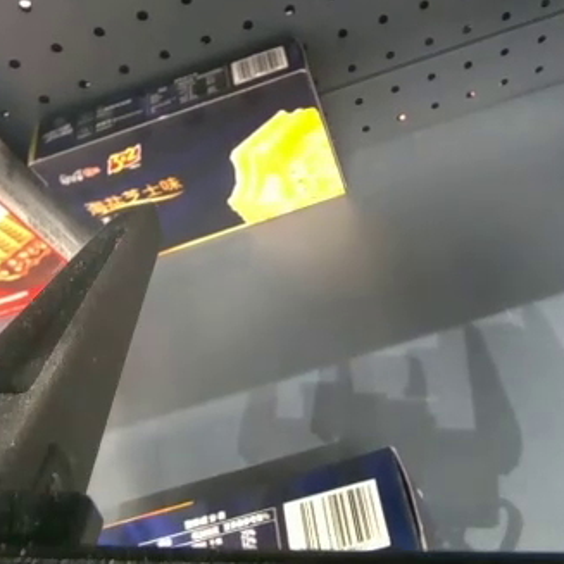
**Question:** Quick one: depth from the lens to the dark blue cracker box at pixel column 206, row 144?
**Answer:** approximately 31.9 cm

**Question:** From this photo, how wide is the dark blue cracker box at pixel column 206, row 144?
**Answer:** approximately 10.4 cm

